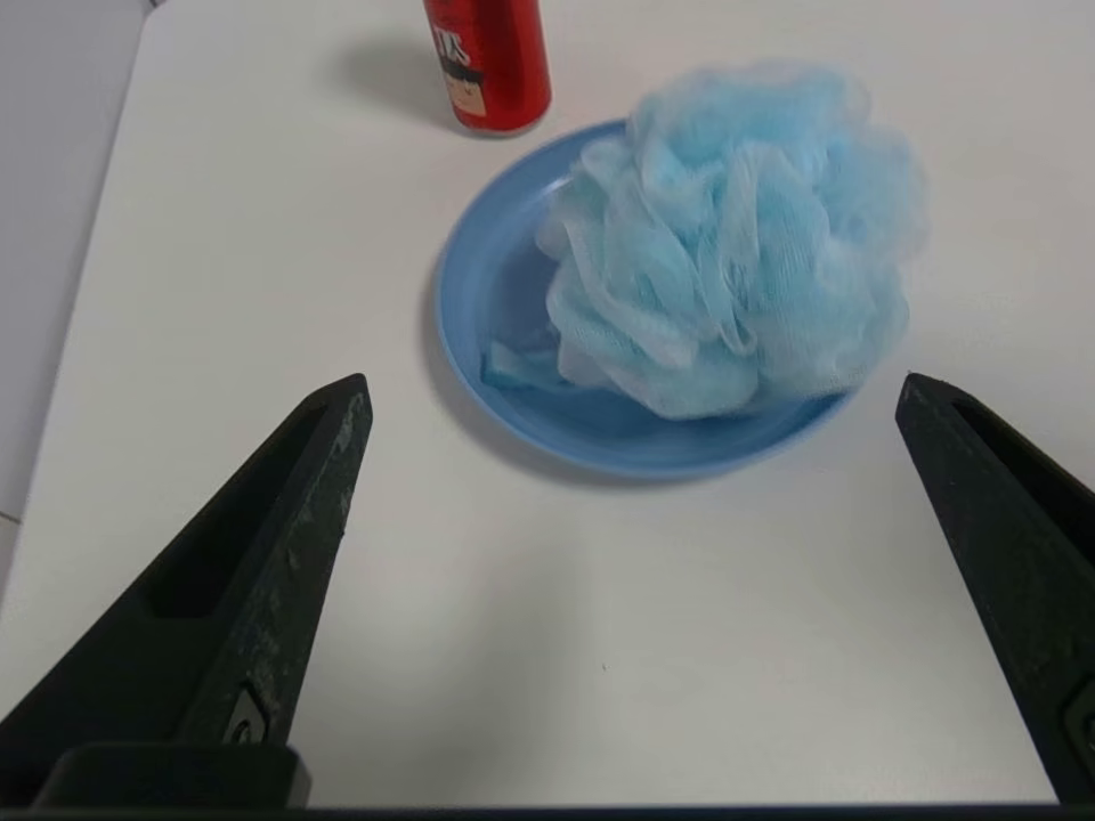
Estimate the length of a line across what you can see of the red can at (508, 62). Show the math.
Actual size ≈ 5.5 cm
Edges: (443, 72), (545, 57)
Size in the image = √((545 − 443)² + (72 − 57)²) = 103 px
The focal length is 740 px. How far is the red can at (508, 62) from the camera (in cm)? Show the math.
Depth = focal length × actual size / size in the image = 740 × 5.5 / 103 = 39.5 cm
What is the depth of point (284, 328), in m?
0.37
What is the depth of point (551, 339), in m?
0.34
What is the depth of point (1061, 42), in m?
0.40
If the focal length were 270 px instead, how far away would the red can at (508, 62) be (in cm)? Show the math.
Depth = focal length × actual size / size in the image = 270 × 5.5 / 103 = 14.4 cm
